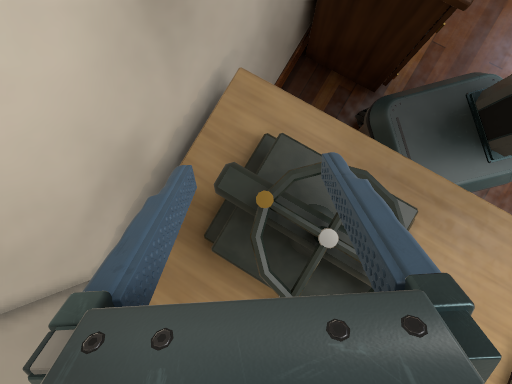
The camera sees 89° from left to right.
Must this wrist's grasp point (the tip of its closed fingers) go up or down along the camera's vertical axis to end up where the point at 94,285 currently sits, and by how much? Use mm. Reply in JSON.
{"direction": "down", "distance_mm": 43}

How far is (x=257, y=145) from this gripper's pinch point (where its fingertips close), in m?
0.441

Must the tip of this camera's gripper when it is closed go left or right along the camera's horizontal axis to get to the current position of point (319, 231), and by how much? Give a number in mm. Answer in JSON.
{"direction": "right", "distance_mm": 86}

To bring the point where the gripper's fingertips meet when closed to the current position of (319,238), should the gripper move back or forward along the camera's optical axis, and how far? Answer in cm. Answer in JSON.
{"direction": "forward", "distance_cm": 19.0}

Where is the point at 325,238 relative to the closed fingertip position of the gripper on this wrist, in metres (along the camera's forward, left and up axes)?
(0.190, -0.094, -0.077)

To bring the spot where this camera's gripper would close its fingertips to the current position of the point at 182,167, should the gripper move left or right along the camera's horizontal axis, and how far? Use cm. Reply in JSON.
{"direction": "left", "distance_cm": 4.6}

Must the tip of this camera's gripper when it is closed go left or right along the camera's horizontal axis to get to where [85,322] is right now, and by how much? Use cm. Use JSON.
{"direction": "left", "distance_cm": 4.0}

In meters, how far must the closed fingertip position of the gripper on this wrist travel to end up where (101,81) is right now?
0.324

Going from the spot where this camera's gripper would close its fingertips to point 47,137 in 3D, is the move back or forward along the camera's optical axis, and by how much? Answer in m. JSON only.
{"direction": "forward", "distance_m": 0.168}

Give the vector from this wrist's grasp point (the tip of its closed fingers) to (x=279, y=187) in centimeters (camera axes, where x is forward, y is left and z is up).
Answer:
(19.7, -3.2, -0.7)

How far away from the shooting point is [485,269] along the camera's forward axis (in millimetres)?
568

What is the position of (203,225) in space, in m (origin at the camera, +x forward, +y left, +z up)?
(0.613, 0.123, -0.078)

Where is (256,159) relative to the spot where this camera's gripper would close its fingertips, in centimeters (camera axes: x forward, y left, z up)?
(42.3, 0.0, 6.0)

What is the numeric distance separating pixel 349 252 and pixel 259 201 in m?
0.146

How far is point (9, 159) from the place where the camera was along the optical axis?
0.307 meters

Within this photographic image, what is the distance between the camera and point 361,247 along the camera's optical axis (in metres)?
0.100

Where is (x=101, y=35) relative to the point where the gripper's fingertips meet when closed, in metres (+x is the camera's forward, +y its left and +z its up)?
(0.160, 0.194, 0.183)

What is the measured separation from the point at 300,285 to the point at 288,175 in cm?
15.1

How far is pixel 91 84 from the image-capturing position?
35.3 cm

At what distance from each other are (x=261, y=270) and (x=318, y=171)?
0.518 feet
